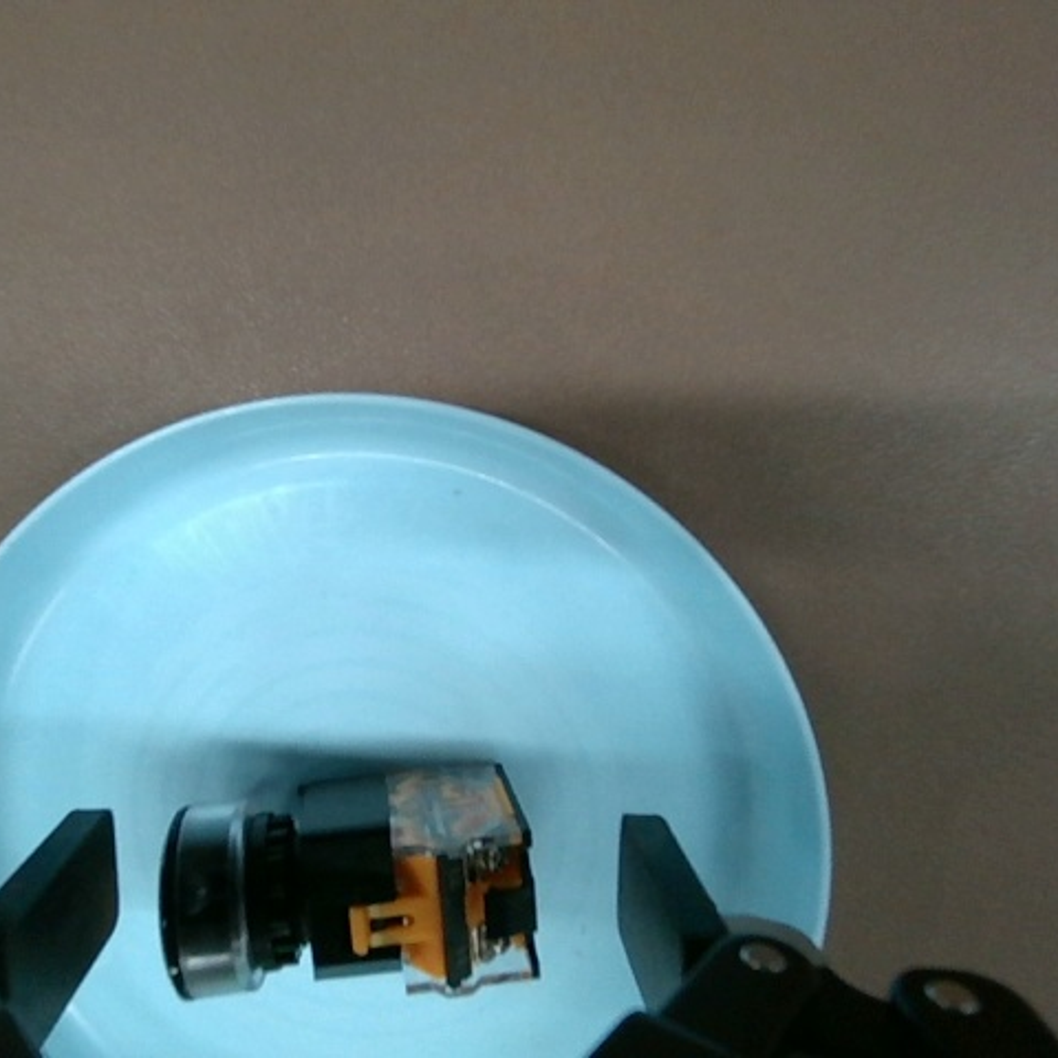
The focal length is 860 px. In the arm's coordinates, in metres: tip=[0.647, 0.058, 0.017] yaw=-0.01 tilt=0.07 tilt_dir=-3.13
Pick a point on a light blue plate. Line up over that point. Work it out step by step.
Light blue plate: pixel (278, 594)
Where the gripper would land: (367, 861)
Gap right in the image ≈ -0.019 m
Gap up in the image ≈ 0.051 m
Image right, in the arm's axes = (cos(yaw), sin(yaw)) = (cos(-0.01), sin(-0.01)) = (1.000, -0.010)
Image up, in the arm's axes = (-sin(yaw), cos(yaw)) = (0.010, 1.000)
Move = gap right × image right + gap up × image up = -0.019 × (1.000, -0.010) + 0.051 × (0.010, 1.000) = (-0.018, 0.051) m
Goal = tip + move = (0.647, 0.058) + (-0.018, 0.051) = (0.629, 0.109) m
Length of the move = √((-0.018)² + 0.051²) = 0.054 m
Lined up before moving (within 0.02 m)? 0.054 ≥ 0.02, so no
